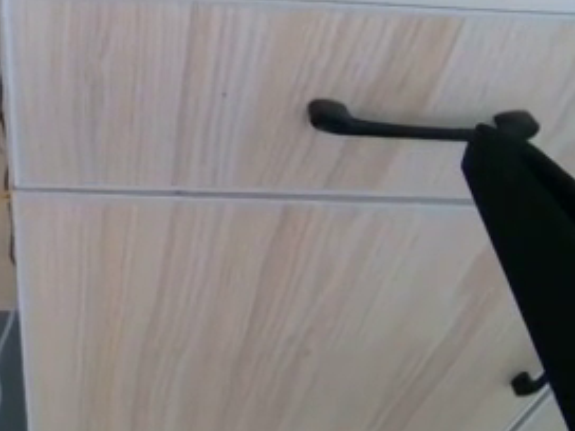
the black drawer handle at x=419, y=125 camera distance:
0.401 meters.
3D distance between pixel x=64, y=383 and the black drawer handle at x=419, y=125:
0.337 meters.
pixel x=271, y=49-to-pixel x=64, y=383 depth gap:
0.198 meters.
